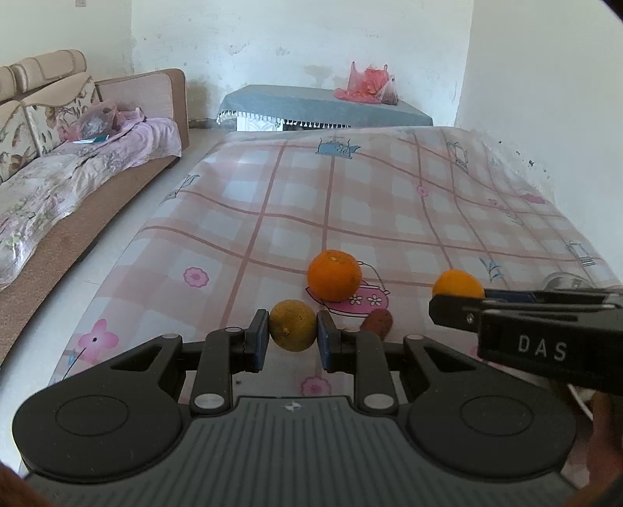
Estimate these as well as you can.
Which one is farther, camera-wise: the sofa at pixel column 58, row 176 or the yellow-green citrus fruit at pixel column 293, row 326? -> The sofa.
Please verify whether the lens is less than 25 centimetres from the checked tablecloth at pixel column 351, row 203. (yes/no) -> No.
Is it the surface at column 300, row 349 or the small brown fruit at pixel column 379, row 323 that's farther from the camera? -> The small brown fruit at pixel column 379, row 323.
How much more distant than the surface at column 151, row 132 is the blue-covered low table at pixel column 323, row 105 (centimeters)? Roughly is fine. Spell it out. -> Twenty-six centimetres.
